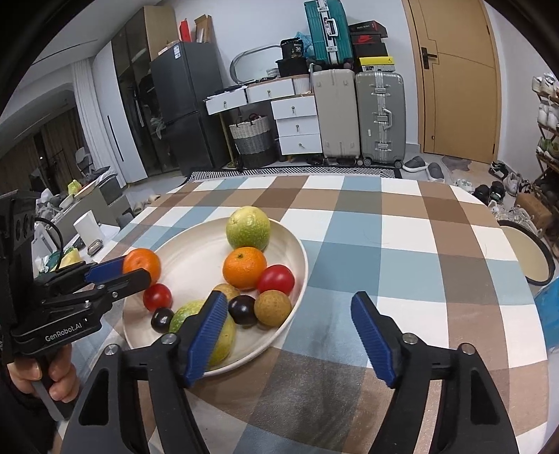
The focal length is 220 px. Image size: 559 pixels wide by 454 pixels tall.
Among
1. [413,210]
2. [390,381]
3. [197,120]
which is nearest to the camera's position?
[390,381]

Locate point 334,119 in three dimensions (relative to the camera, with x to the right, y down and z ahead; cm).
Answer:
(39.8, -80.3, 142.5)

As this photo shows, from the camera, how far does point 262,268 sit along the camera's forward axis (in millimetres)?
188

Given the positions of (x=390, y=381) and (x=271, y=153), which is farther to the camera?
(x=271, y=153)

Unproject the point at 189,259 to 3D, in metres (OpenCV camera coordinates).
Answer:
(-0.113, 0.039, 0.253)

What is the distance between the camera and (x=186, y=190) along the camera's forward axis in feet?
1.586

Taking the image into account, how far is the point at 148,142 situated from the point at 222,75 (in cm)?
125.7

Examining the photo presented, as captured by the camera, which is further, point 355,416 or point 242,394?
point 242,394

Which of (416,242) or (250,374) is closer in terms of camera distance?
(250,374)

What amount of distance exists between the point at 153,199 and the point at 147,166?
3.707 ft

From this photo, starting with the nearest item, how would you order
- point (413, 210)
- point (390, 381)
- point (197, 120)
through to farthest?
point (390, 381), point (413, 210), point (197, 120)

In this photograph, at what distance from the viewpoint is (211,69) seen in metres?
1.710

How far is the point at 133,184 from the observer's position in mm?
2897

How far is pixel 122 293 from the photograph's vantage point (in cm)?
13.4

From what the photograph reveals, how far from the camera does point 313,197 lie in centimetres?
32.6

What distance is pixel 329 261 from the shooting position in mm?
213

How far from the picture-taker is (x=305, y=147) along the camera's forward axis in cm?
166.2

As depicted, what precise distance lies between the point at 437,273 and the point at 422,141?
2.062m

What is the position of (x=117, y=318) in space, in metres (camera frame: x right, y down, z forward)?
(-0.203, 0.108, 0.194)

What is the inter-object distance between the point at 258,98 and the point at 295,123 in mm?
367

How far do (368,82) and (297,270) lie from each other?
1520 mm

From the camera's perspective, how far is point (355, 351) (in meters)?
0.132

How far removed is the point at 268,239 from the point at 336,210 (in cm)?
11.2
